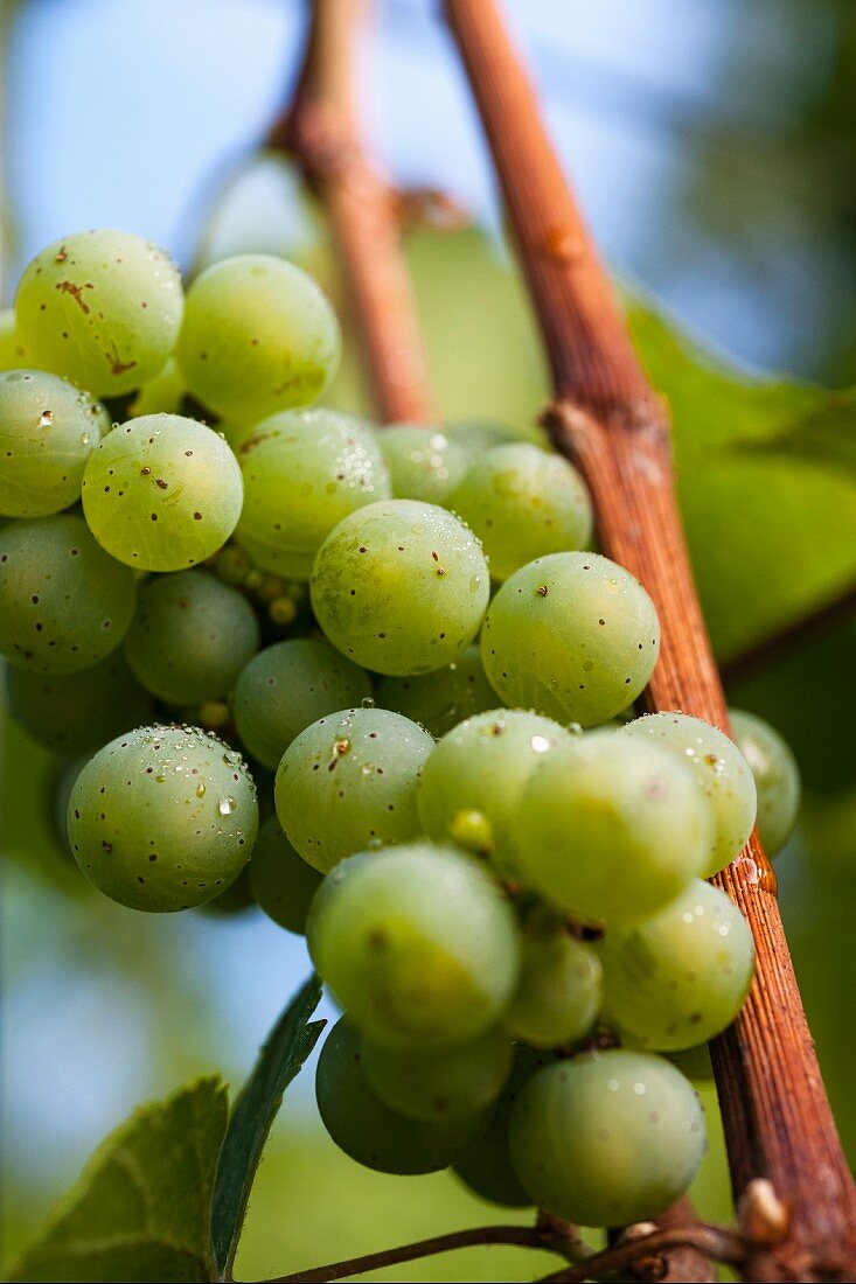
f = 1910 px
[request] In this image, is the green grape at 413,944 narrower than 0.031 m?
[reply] Yes.
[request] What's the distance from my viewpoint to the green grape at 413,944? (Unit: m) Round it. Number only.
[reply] 0.12
